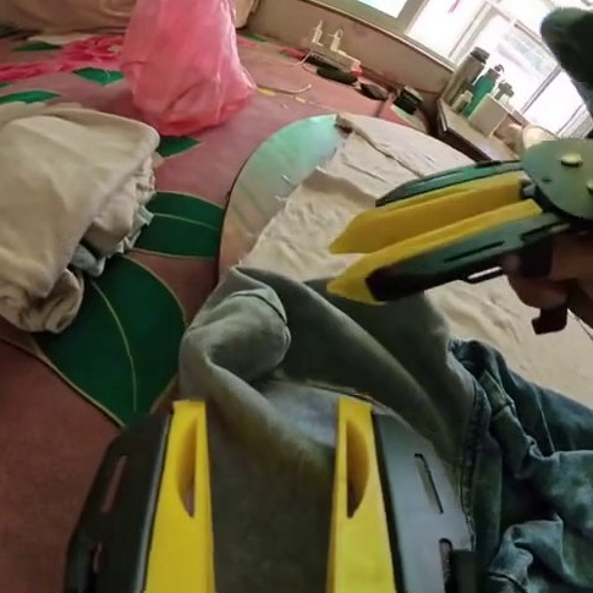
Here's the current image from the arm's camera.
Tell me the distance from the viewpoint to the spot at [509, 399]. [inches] From the viewpoint of this photo, the spot at [509, 399] is 12.3 in away.
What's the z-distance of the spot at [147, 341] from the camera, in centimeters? The spot at [147, 341] is at a depth of 36.4 cm.
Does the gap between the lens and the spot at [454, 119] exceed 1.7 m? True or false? False.
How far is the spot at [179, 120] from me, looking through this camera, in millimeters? The camera sees the spot at [179, 120] at a depth of 674 mm.
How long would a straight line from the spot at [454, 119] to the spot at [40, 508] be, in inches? The spot at [454, 119] and the spot at [40, 508] are 66.5 in apart.
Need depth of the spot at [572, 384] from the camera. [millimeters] The depth of the spot at [572, 384] is 537 mm.
